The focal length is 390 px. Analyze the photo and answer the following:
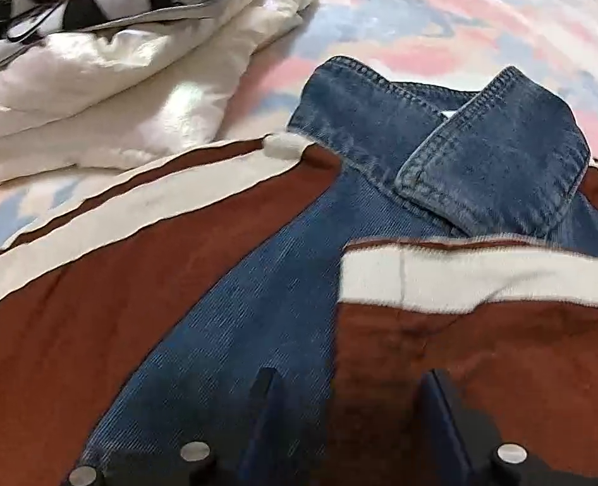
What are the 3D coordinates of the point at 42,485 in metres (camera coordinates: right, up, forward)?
(-0.099, -0.083, 0.099)

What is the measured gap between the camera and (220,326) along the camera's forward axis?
0.144 m

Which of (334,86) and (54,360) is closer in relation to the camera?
(54,360)

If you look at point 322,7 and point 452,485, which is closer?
point 452,485

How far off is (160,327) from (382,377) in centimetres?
8.6

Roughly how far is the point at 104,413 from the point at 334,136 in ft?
0.543

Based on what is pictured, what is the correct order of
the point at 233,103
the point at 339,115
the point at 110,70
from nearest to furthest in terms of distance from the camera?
the point at 110,70
the point at 339,115
the point at 233,103

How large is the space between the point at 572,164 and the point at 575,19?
47.3 centimetres

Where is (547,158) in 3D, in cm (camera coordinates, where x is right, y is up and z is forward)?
(14.5, 5.4, 19.4)

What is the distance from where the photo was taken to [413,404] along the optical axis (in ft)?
0.399

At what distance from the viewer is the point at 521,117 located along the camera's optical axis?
211 millimetres

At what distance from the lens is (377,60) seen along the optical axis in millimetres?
288

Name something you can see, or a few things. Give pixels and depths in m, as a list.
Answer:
- bed (509, 18): 0.383 m
- folded brown sleeve (572, 390): 0.119 m
- jacket (250, 308): 0.149 m

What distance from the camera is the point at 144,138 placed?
7.87 inches

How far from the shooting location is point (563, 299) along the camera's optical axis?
0.460 ft

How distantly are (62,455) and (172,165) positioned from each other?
146 mm

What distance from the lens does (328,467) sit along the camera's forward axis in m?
0.112

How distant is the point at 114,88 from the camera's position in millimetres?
176
